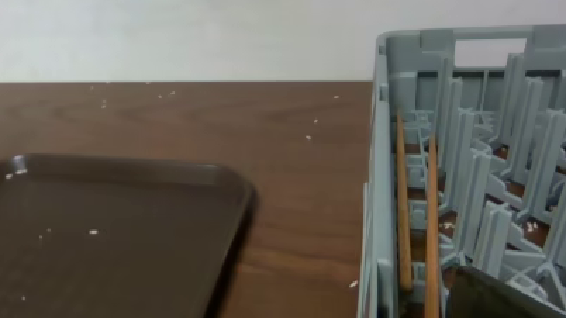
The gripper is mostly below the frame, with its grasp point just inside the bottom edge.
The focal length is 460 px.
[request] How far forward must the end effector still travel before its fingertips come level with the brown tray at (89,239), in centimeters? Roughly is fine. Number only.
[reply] 24
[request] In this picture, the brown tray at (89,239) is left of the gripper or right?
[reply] left
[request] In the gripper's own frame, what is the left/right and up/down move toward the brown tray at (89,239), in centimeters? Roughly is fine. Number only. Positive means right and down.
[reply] [-11, 16]
